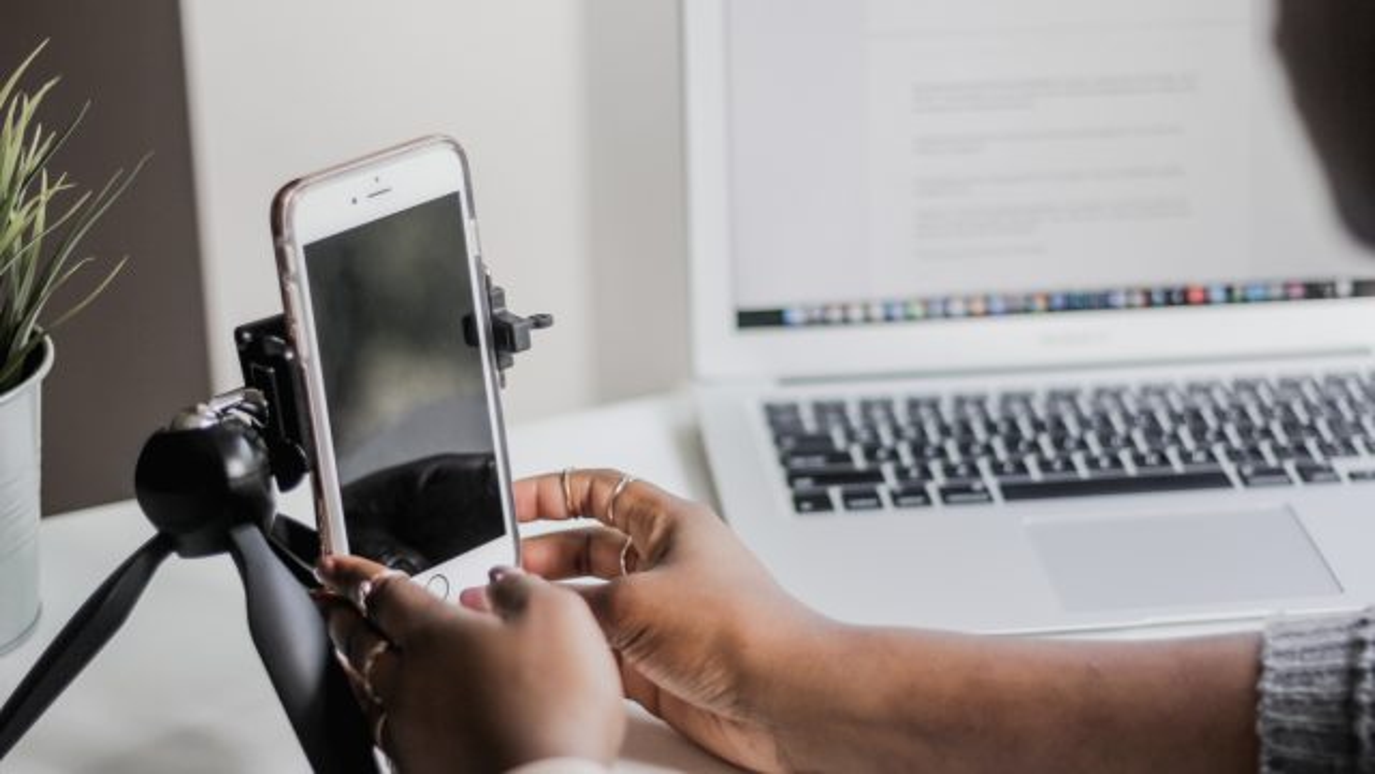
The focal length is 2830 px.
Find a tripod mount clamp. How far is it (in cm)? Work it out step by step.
Location: (288, 388)
Edges: (207, 409), (551, 314)
Span in pixels = sqrt((551 - 207)**2 + (409 - 314)**2) = 357 px
Actual span ~ 10.7 cm
Depth = focal length * actual span / span in pixels = 2830 * 10.7 / 357 = 84.8 cm
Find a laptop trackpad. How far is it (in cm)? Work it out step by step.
Location: (1180, 560)
Edges: (1043, 560), (1322, 560)
Span in pixels = 1322 - 1043 = 279 px
Actual span ~ 9.5 cm
Depth = focal length * actual span / span in pixels = 2830 * 9.5 / 279 = 96.4 cm
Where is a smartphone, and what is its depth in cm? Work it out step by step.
Location: (398, 362)
Edges: (364, 160), (437, 594)
Span in pixels = sqrt((437 - 364)**2 + (594 - 160)**2) = 440 px
Actual span ~ 13.7 cm
Depth = focal length * actual span / span in pixels = 2830 * 13.7 / 440 = 88.1 cm
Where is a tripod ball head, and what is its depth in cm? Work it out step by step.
Location: (205, 482)
Edges: (147, 514), (265, 448)
Span in pixels = sqrt((265 - 147)**2 + (514 - 448)**2) = 135 px
Actual span ~ 3.9 cm
Depth = focal length * actual span / span in pixels = 2830 * 3.9 / 135 = 81.8 cm
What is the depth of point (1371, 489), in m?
1.00
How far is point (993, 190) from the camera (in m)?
1.08
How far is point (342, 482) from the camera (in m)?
0.86
